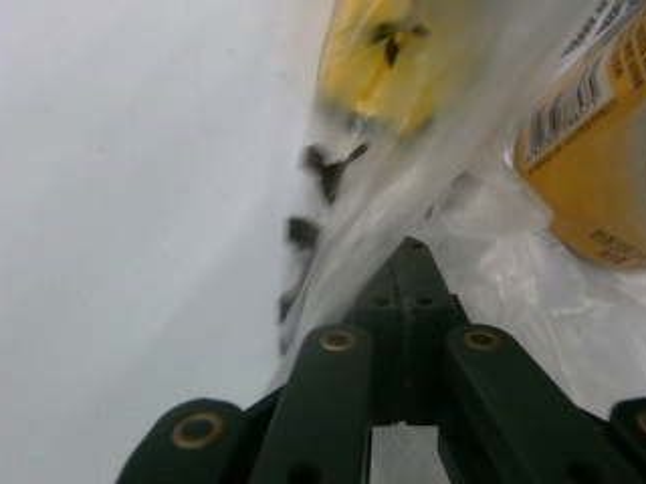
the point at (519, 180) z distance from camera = 11 centimetres
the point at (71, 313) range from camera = 11 centimetres
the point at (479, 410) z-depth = 6 centimetres
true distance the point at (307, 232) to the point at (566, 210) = 7 centimetres
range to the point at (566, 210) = 11 centimetres
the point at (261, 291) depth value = 10 centimetres
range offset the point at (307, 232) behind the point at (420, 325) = 3 centimetres
